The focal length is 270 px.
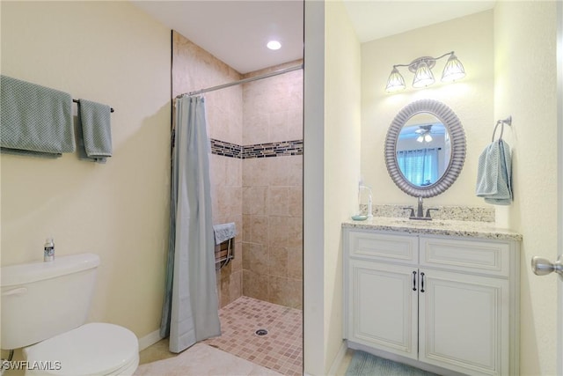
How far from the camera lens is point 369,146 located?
235 centimetres

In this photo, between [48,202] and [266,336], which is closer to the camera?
[48,202]

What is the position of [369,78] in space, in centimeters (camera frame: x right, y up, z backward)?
(78, 96, -234)

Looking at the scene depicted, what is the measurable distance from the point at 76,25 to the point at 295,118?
5.54 feet

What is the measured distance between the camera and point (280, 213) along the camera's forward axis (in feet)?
8.67

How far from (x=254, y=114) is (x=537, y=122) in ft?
7.18

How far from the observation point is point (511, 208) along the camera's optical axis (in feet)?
5.19

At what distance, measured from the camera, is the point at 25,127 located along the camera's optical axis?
50.3 inches

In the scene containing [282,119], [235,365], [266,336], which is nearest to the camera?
[235,365]

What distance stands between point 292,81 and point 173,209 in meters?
1.61

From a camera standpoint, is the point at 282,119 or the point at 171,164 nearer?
the point at 171,164

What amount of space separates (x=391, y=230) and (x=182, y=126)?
65.7 inches

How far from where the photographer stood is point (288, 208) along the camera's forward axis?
2.60 m

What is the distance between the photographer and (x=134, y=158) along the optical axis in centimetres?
185

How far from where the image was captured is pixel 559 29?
28.6 inches

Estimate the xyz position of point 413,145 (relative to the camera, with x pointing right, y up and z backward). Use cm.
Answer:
(109, 35, -218)

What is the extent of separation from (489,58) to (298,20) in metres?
1.44

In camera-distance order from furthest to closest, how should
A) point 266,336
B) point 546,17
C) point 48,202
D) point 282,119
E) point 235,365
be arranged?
point 282,119
point 266,336
point 235,365
point 48,202
point 546,17

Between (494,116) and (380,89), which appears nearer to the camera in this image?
(494,116)

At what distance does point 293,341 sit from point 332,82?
191cm

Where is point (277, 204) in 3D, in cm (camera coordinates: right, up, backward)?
(-4, -17, -266)

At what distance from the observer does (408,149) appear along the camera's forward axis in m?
2.19

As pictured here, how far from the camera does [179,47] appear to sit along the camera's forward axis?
2.16 metres
